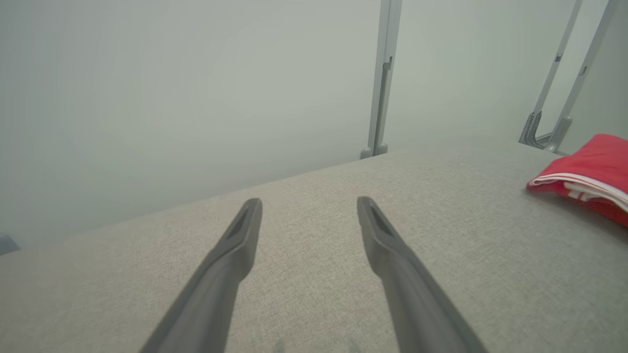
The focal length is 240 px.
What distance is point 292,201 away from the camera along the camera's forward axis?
0.306 m

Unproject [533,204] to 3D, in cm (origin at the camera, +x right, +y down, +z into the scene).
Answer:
(26.9, 2.1, 28.6)

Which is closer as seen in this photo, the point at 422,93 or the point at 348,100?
the point at 348,100

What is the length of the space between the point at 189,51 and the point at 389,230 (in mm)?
566

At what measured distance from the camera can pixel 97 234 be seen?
10.85 inches

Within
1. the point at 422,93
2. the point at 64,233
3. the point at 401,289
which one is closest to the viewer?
the point at 401,289

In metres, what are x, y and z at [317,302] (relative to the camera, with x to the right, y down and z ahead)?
(0.002, 0.090, 0.185)

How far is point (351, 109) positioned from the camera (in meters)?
0.710

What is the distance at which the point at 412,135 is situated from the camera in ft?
2.877

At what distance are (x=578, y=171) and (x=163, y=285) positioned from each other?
45.2 cm

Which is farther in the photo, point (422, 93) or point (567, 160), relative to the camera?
point (422, 93)

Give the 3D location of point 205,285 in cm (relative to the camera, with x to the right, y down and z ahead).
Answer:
(-2.9, 2.6, 6.4)

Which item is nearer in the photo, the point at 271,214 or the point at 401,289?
the point at 401,289

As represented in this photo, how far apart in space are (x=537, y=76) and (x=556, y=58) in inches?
5.03

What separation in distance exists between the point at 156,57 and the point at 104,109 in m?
0.148

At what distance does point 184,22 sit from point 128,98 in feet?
0.618

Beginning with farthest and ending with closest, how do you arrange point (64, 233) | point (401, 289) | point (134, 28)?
point (64, 233), point (134, 28), point (401, 289)

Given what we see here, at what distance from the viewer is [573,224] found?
256 mm

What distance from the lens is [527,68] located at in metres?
0.981

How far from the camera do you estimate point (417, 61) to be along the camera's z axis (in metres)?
0.740

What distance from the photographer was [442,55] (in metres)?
0.770

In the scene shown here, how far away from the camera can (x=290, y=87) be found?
601mm

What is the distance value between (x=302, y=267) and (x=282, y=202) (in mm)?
110
